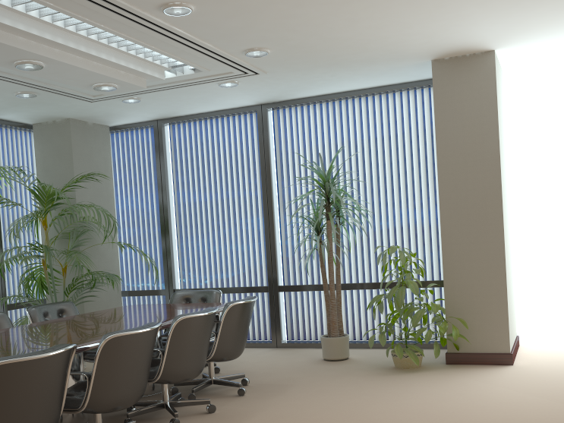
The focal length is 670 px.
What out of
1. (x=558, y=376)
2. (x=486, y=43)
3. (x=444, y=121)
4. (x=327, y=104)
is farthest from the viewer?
(x=327, y=104)

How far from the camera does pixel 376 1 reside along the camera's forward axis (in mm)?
4974

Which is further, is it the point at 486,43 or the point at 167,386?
the point at 486,43

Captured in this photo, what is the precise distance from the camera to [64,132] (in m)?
8.51

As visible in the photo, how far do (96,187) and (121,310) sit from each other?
2674 mm

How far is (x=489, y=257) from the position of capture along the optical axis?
6.53 meters

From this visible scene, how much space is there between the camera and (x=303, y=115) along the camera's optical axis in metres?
8.36

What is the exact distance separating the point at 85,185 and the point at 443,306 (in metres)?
4.72

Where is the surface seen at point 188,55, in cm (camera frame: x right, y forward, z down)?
(-83, 605, -137)

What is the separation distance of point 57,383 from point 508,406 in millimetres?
3274

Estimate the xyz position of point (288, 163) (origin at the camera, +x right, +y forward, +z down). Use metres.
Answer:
(0.08, 8.42, -0.59)

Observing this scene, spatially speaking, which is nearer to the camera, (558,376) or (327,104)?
(558,376)

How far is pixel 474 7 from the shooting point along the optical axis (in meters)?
5.24

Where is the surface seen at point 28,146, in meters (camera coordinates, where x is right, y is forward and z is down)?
(-3.31, 8.82, -0.84)

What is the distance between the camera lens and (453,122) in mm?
6680

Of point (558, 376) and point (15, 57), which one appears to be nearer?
point (15, 57)

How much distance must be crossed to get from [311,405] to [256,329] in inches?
126

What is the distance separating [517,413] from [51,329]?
3709 millimetres

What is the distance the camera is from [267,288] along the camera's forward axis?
27.5 ft

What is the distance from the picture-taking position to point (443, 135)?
22.0 feet

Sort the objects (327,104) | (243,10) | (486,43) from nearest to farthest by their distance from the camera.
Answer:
(243,10)
(486,43)
(327,104)

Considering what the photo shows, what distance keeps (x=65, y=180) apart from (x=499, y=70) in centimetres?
529

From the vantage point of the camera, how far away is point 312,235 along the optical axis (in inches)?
279
